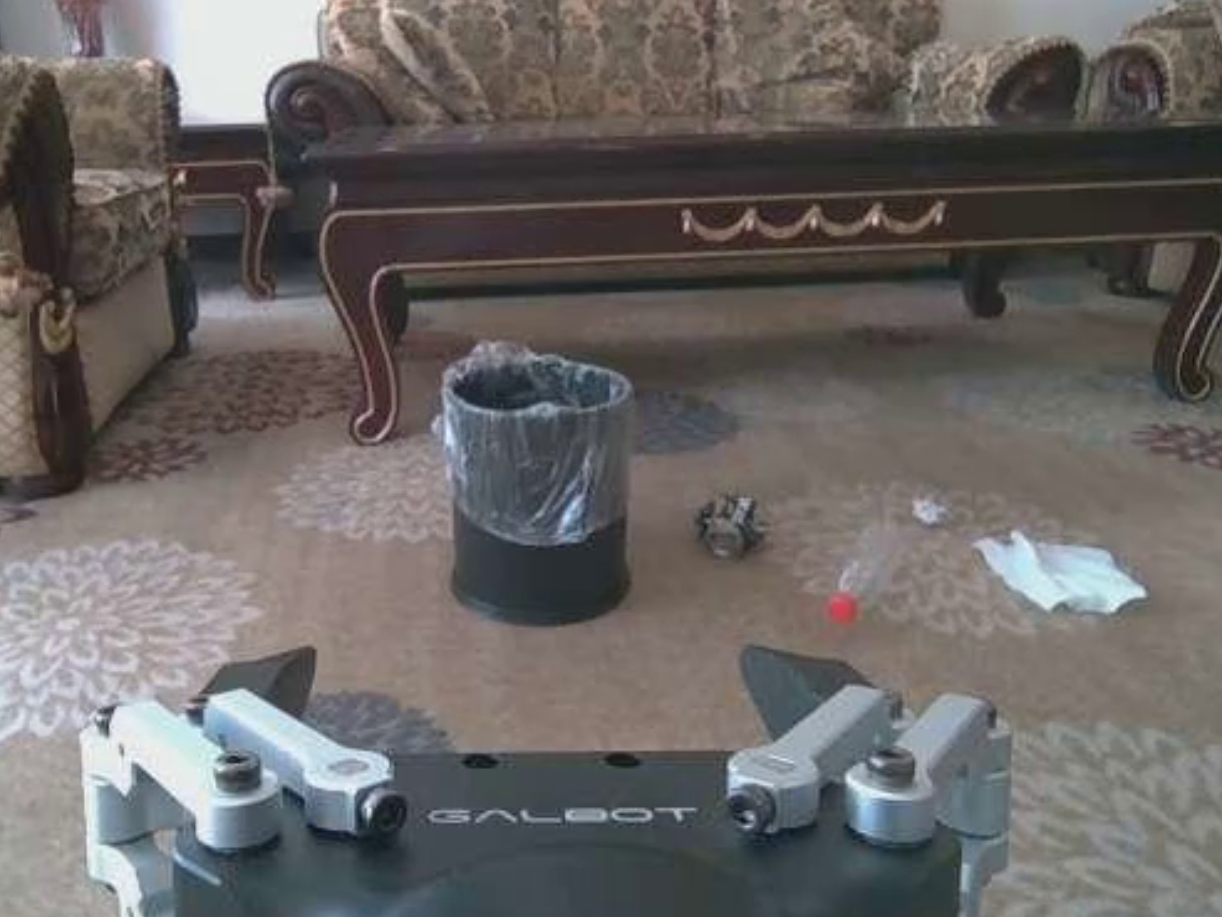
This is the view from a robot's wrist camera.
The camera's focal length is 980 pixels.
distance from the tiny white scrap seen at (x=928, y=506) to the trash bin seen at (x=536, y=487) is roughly 65 cm
